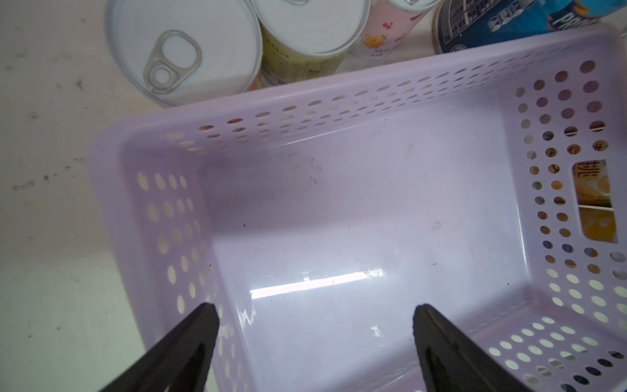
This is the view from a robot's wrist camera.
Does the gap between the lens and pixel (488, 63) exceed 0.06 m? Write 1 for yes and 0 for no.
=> 1
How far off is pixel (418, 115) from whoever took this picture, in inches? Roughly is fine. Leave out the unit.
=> 8
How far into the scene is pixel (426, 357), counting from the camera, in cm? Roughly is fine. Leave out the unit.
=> 9
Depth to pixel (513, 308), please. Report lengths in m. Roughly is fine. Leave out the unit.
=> 0.23
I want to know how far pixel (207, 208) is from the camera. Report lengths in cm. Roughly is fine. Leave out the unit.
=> 17
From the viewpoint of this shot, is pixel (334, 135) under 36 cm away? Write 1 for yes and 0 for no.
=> 1
